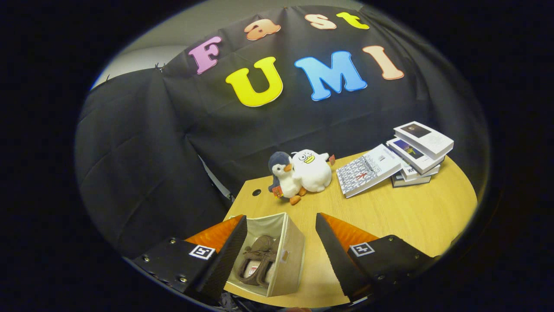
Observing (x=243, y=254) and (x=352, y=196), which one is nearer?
(x=243, y=254)

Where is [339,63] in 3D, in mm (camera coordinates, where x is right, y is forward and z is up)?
(336, 564, 643)

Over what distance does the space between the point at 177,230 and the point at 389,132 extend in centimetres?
159.8

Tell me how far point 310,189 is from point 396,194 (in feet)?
1.139

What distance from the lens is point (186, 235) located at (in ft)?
2.297

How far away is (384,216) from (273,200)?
0.480 meters

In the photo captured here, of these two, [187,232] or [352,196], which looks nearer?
[352,196]

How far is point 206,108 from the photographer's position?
32.41 inches

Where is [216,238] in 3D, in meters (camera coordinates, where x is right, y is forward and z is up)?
(-0.053, 0.092, -0.073)

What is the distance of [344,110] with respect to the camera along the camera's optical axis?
71.3 cm

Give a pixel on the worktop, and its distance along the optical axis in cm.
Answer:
[389, 216], 31.6 cm

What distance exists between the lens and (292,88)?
0.702 m

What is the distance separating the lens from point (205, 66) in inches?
25.99

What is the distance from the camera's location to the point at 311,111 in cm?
75.1

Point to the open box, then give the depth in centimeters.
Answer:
(283, 260), 22.4 centimeters

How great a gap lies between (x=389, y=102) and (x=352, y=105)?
280 mm

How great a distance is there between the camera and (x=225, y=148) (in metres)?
0.948

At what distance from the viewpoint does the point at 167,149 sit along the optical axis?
754 mm

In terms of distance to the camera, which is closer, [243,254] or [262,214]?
[243,254]
